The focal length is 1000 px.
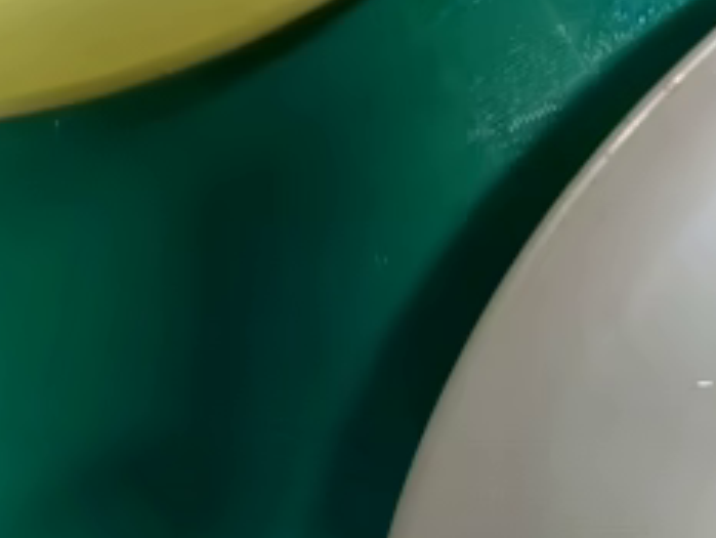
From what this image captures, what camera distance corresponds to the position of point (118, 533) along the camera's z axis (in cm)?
11.5

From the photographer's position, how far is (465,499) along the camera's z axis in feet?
0.347

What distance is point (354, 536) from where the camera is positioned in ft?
0.376

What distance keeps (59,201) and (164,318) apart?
17 mm

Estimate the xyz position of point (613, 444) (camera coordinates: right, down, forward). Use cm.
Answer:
(2.8, 1.9, 10.6)

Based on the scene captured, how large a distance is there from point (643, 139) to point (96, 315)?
6.2 centimetres

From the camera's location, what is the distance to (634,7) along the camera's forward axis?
4.37 inches

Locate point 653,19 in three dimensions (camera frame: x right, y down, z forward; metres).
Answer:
(0.032, -0.027, 0.111)

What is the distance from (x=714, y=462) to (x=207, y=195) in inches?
2.47

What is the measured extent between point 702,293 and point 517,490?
2.9cm

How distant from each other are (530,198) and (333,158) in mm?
22

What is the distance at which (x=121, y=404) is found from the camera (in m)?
0.114

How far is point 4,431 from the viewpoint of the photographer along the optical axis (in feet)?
0.373

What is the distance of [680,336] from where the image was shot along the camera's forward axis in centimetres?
10.5

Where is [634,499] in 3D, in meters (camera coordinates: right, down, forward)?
(0.030, 0.025, 0.106)

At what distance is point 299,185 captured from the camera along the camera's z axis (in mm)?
112

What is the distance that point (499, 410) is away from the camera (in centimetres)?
10.6

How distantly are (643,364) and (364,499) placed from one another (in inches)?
1.39
